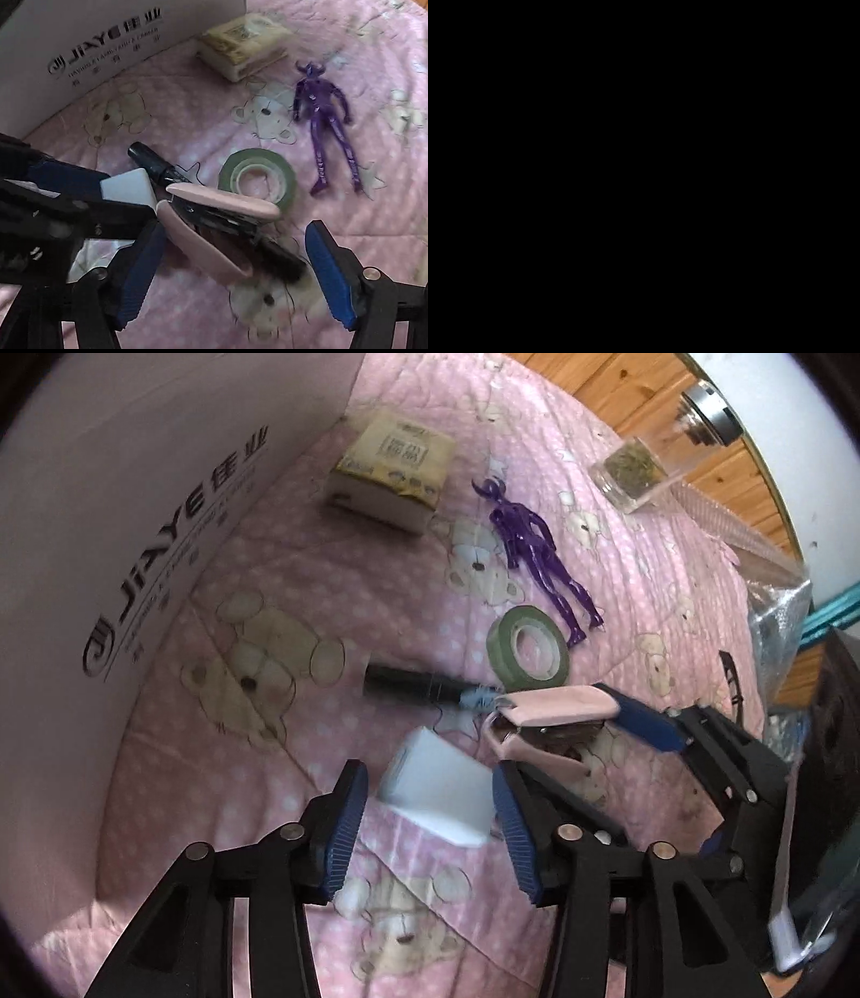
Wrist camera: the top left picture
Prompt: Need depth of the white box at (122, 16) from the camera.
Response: That's 15.8 centimeters.

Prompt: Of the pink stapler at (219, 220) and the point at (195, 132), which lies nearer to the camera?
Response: the pink stapler at (219, 220)

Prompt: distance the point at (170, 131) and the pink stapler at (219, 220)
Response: 8.3 centimeters or so.

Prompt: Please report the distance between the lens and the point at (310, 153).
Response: The depth is 16.2 centimeters.

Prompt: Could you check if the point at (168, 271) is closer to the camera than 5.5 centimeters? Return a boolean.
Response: False

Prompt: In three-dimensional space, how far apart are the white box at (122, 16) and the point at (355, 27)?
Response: Roughly 26.0 centimeters.

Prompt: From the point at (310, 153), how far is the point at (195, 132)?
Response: My estimate is 8.2 centimeters.

